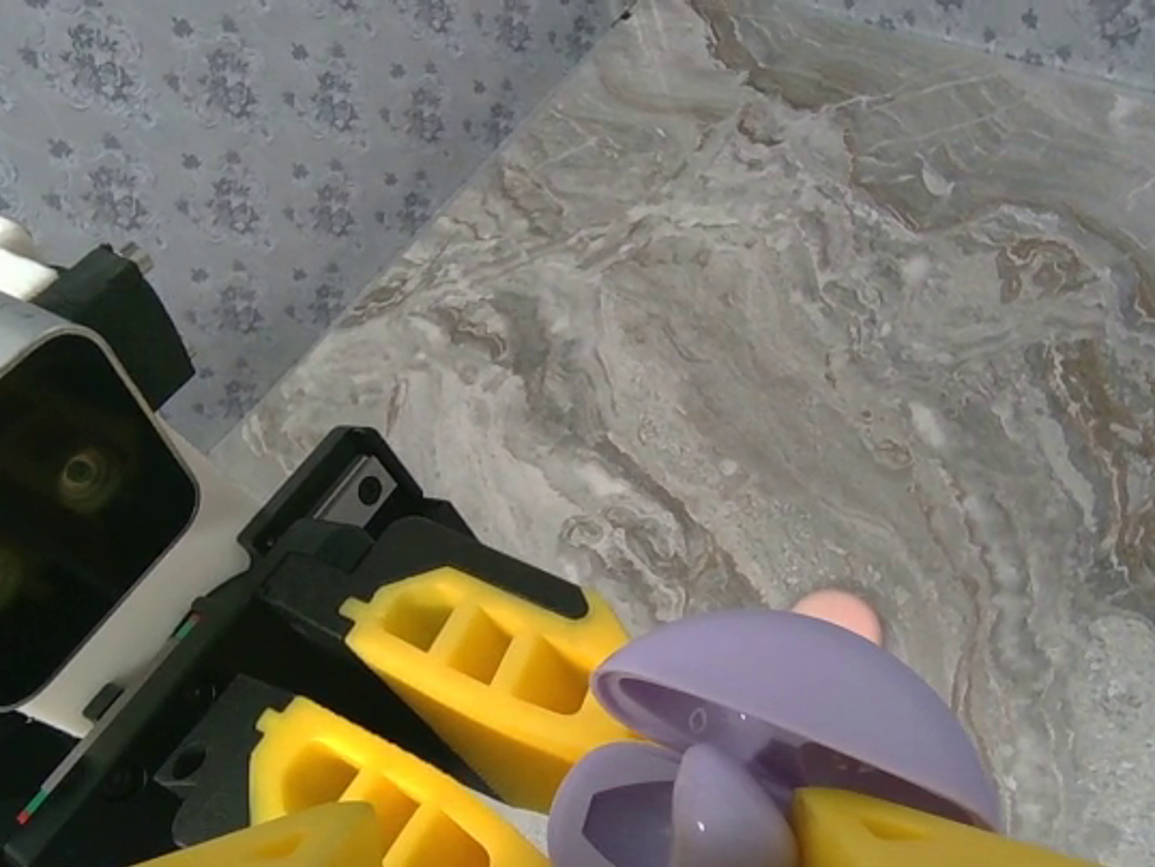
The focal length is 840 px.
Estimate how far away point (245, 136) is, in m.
0.633
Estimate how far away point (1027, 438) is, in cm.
45.2
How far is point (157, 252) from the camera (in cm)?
63.5
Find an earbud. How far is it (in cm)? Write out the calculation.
Location: (733, 853)
Opposite edges: (672, 837), (794, 849)
Size in pixels = sqrt((794 - 672)**2 + (849 - 837)**2) = 123 px
Actual size ~ 1.3 cm
Depth = focal length * actual size / size in pixels = 840 * 1.3 / 123 = 8.9 cm
